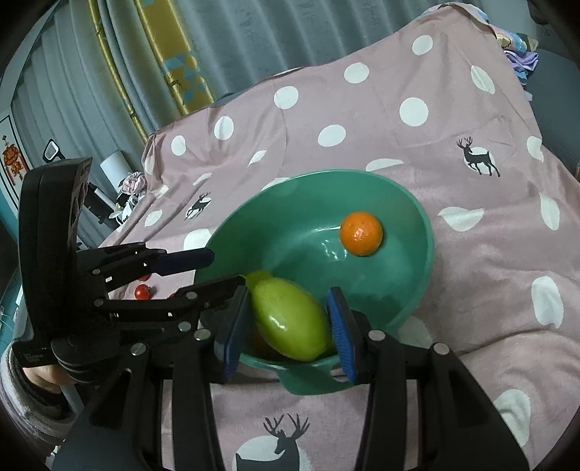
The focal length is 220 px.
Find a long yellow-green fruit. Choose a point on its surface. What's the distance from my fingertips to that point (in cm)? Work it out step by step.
Where the fingertips would meet: pixel (293, 298), depth ≈ 12.9 cm
Long yellow-green fruit: pixel (290, 319), depth ≈ 9.8 cm
Ahead = object depth − fingertip depth = 9.8 − 12.9 = -3.1 cm
Right of the fingertips ≈ -0.2 cm
Down from the fingertips ≈ 0.1 cm
Distance = √(ahead² + right² + down²) = √((-3.1)² + (-0.2)² + 0.1²) = 3.1 cm
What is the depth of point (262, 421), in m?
0.135
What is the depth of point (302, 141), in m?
0.501
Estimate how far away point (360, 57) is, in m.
0.410
